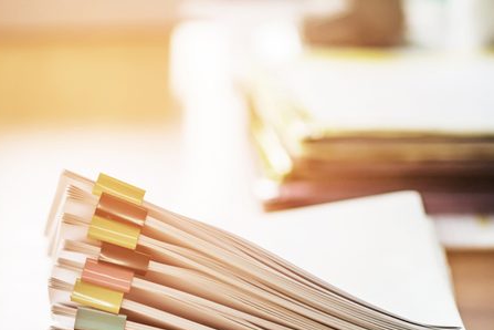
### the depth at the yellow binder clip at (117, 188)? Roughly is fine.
0.79 metres.

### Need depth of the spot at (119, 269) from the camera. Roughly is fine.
0.80 metres.

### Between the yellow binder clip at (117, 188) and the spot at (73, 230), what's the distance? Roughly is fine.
0.03 metres.

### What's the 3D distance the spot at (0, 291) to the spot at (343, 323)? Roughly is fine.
0.32 metres.

